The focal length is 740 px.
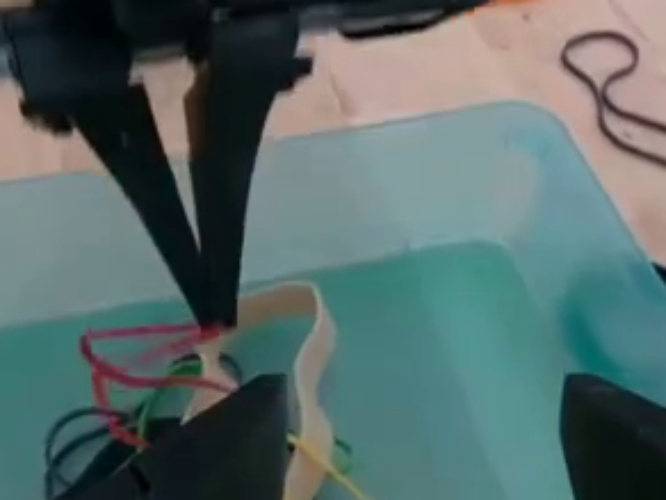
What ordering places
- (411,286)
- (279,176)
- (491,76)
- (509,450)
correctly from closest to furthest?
1. (509,450)
2. (279,176)
3. (411,286)
4. (491,76)

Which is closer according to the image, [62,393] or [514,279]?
[62,393]

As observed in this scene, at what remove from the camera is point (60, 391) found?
0.27 metres

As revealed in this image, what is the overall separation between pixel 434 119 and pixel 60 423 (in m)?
0.17

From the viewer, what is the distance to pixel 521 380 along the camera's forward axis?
0.28 m

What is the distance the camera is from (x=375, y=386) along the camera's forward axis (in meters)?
0.27

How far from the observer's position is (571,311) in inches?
11.19

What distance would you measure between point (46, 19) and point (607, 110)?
294 mm

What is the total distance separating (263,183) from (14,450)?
12.9 centimetres

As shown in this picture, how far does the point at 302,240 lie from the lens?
11.83 inches

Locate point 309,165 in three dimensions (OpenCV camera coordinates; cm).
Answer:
(-0.9, -3.1, 27.5)

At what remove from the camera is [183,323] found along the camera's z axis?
0.29m

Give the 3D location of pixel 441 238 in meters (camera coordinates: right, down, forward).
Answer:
(0.047, -0.005, 0.316)

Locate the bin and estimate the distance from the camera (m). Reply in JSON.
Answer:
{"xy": [575, 224], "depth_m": 0.267}

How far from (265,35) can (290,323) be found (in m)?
0.14

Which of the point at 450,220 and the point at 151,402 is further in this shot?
the point at 450,220

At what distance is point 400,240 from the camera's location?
0.31m

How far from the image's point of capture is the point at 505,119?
0.28 metres
